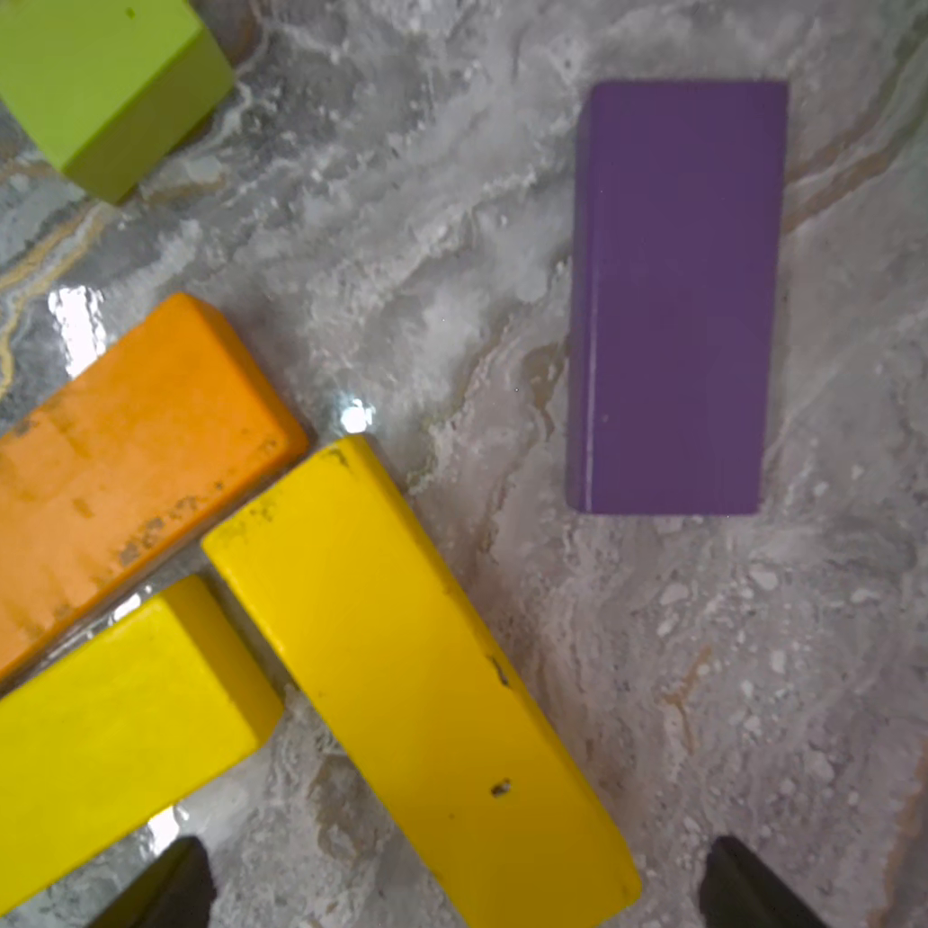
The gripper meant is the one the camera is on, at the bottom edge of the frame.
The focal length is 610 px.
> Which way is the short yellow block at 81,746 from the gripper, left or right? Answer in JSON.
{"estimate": "left"}
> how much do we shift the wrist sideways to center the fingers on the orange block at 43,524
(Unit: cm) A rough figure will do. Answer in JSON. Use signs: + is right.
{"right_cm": -7}
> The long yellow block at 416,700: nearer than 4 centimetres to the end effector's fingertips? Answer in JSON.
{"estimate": true}
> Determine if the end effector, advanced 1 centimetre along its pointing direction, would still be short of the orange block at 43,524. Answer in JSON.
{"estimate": true}
